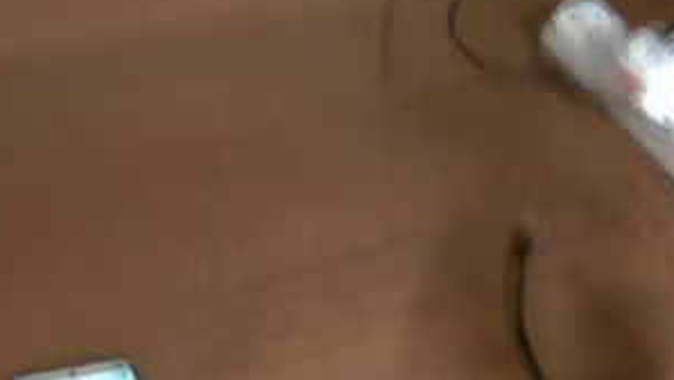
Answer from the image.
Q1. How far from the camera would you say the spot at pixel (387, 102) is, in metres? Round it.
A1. 0.61 metres

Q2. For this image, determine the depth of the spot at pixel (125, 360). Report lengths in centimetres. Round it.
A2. 44 centimetres

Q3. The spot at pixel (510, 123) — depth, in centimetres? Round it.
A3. 63 centimetres

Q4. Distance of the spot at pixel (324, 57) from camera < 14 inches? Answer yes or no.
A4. No

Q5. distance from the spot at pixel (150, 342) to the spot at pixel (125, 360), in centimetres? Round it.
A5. 2 centimetres

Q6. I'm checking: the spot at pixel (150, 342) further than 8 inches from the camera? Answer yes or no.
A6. Yes

